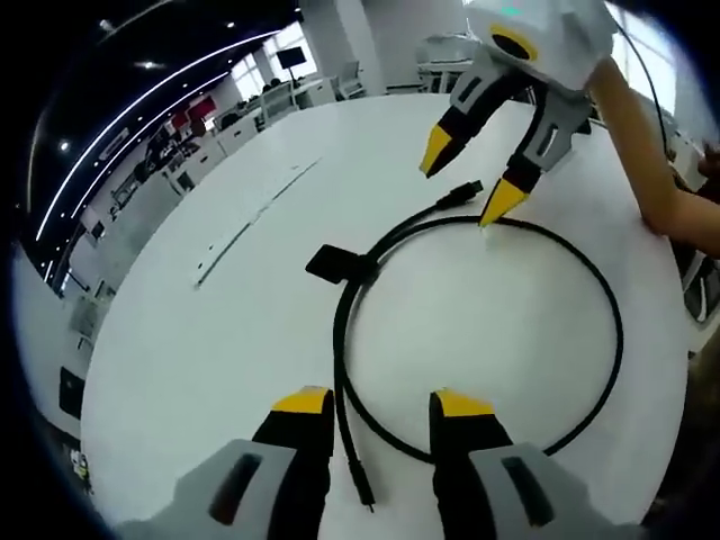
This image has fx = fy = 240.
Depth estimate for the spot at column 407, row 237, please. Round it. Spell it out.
Twenty-two centimetres.
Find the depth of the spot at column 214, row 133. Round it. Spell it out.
Two hundred thirty-two centimetres.
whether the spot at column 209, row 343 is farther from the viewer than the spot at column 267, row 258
No.
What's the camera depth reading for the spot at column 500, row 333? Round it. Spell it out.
Fifteen centimetres.
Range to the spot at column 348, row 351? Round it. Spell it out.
Seventeen centimetres.
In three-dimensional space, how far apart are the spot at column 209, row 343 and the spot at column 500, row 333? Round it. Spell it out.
Twenty-eight centimetres.
